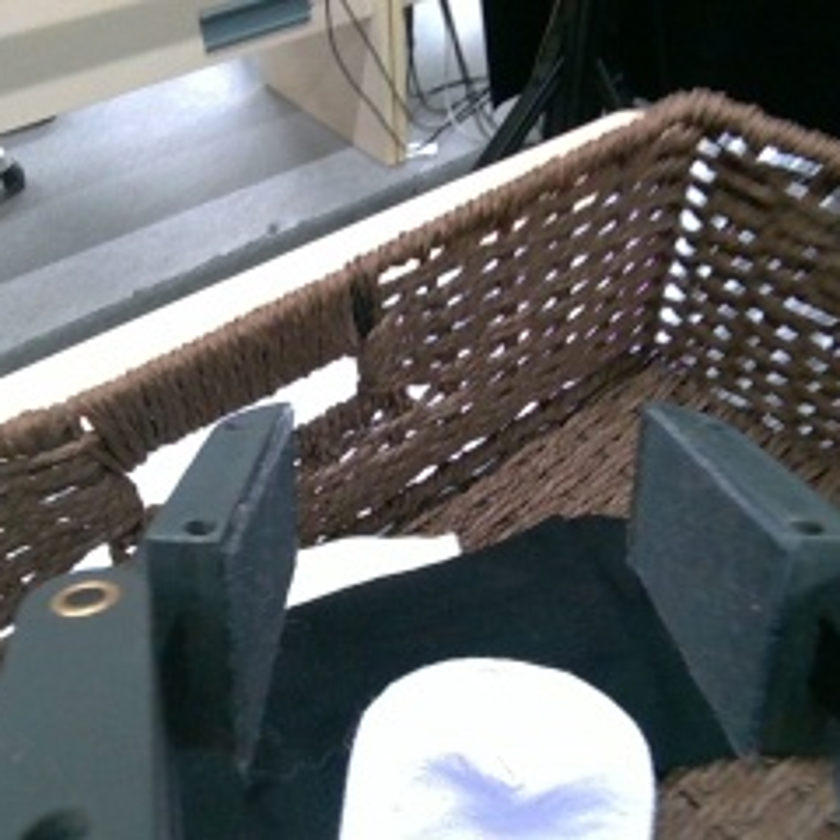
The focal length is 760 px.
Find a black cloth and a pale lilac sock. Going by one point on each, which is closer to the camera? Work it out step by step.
Black cloth: pixel (519, 596), depth ≈ 23.2 cm
Pale lilac sock: pixel (502, 757), depth ≈ 19.1 cm
Compare the depths: 19.1 < 23.2
Answer: pale lilac sock
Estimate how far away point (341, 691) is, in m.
0.22
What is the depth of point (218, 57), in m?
1.38
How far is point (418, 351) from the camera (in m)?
0.25
